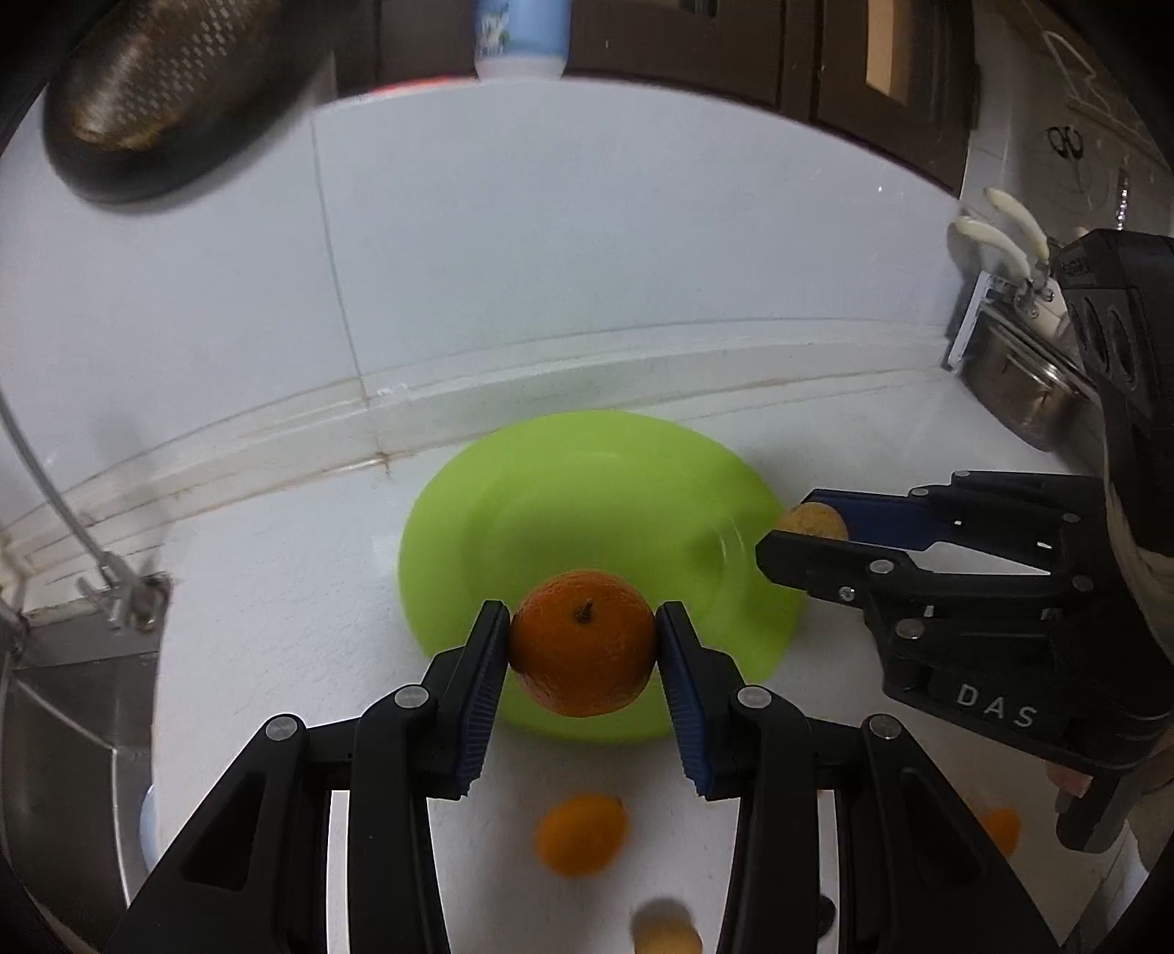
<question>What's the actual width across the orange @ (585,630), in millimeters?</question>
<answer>~36 millimeters</answer>
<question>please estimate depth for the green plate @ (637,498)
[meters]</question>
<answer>~0.274 meters</answer>
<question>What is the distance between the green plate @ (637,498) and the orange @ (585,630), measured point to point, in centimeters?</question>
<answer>~18.1 centimeters</answer>
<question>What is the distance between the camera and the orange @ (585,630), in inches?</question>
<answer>~3.9 inches</answer>
